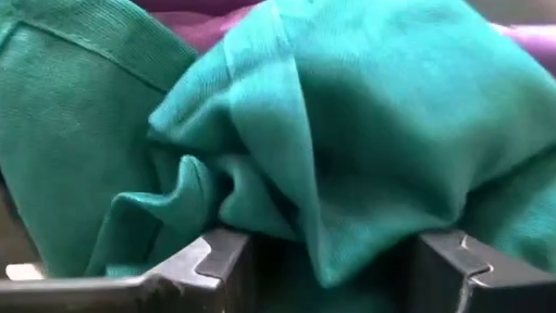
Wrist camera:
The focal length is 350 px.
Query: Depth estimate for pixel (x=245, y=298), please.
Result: About 3.0 in.
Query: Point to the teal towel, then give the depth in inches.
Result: (x=373, y=90), 3.0 in
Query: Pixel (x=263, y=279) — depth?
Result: It's roughly 3.6 in from the lens.
